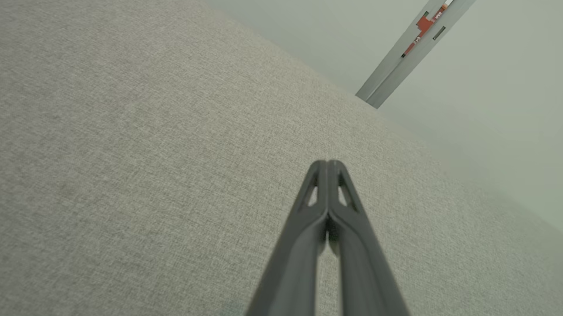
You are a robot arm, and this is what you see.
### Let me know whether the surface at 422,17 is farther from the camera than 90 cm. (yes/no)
No.

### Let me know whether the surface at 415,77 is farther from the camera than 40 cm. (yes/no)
Yes.

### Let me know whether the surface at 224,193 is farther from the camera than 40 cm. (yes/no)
No.

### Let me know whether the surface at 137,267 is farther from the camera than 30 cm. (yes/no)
No.

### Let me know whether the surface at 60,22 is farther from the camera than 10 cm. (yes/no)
Yes.

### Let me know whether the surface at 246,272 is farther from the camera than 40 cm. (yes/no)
No.

